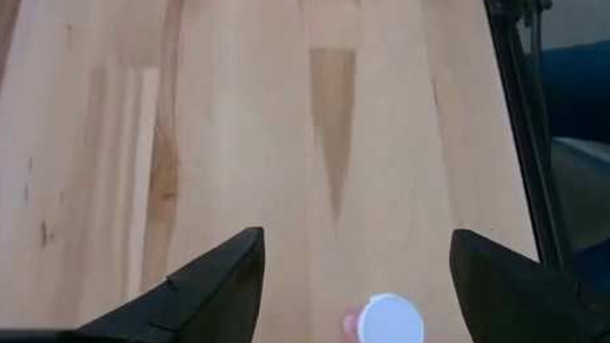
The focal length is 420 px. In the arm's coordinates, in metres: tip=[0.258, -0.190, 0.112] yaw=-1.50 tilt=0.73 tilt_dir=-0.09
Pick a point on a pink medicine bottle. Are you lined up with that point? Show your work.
Pink medicine bottle: at (388, 328)
Spot straight below the gripper: (312, 296)
Error right in the picture ≈ 0.026 m
Error up in the picture ≈ -0.018 m
Picture right, in the arm's axes = (cos(yaw), sin(yaw)) = (cos(-1.50), sin(-1.50)) = (0.071, -0.997)
Picture up, in the arm's axes = (-sin(yaw), cos(yaw)) = (0.997, 0.071)
Move = error right * picture right + error up * picture up = 0.026 * (0.071, -0.997) + (-0.018) * (0.997, 0.071) = (-0.016, -0.027) m
Goal = tip + move = (0.258, -0.190) + (-0.016, -0.027) = (0.242, -0.217) m
Distance to move = sqrt((-0.016)^2 + (-0.027)^2) = 0.031 m
Lined up (within 0.02 m)? 0.031 >= 0.02, so no
